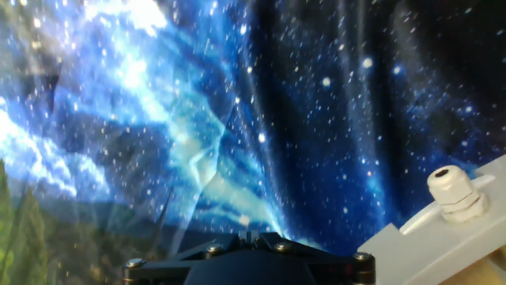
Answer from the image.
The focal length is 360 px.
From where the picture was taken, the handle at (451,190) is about 243 millimeters away.
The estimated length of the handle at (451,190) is 38 millimeters.
